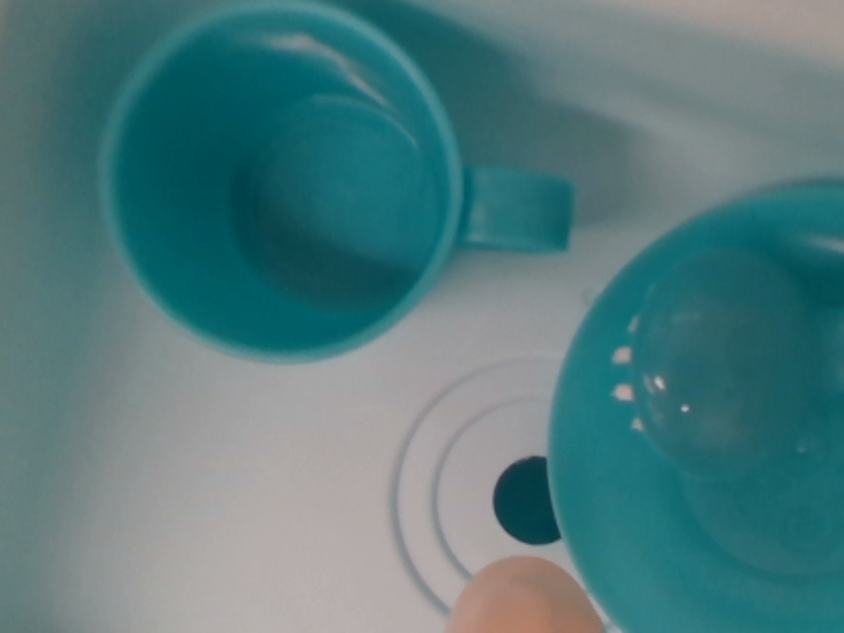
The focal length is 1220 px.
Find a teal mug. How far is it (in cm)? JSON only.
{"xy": [290, 189], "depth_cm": 24.0}
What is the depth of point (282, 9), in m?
0.198
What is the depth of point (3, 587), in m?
0.236
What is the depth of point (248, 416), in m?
0.247
